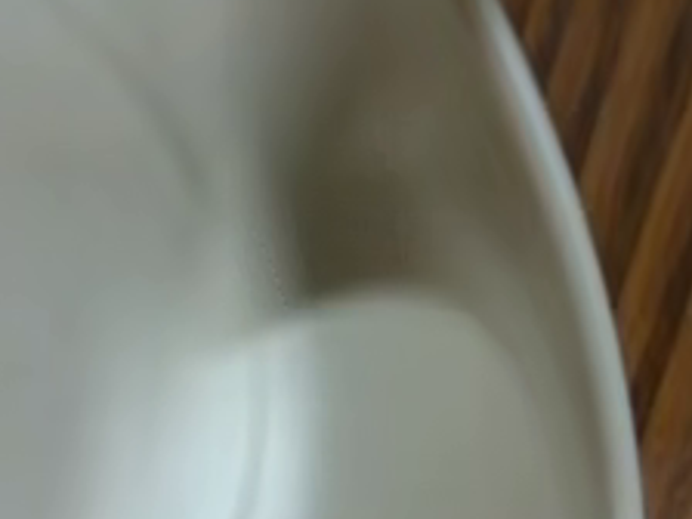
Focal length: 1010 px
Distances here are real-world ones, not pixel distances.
Pixel (532, 140) is how far from pixel (681, 332)? Reply in plain English.
Looks like 27 mm.
What is the depth value of pixel (276, 400)? Reply in plain English.
The depth is 121 mm.
Next, the distance between pixel (455, 505) and pixel (276, 400). Reply in plain English.
25 mm or so.
Looking at this photo, what's the depth of pixel (461, 514)? Reply in plain English.
It's about 119 mm away.
How far back from the lens is pixel (532, 140)? Reply in plain English.
Close to 105 mm.
Estimate depth: pixel (634, 54). Reply in plain English.
Roughly 101 mm.
Depth reading at pixel (681, 332)? Reply in plain English.
The camera is 108 mm from pixel (681, 332).
